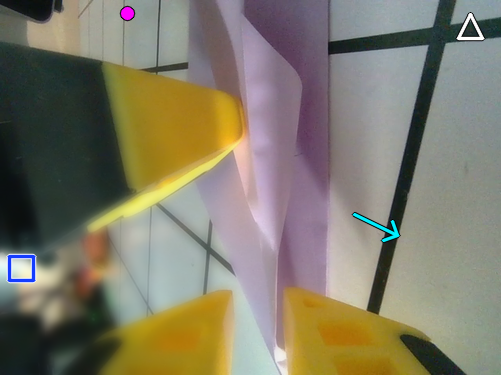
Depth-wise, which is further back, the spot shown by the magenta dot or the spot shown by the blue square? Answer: the spot shown by the blue square
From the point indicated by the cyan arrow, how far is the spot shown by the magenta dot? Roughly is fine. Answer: roughly 308 millimeters
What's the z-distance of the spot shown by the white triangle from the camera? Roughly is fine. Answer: roughly 68 millimeters
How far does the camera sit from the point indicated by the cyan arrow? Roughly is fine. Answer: roughly 84 millimeters
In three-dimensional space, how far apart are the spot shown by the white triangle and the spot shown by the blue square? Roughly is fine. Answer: roughly 779 millimeters
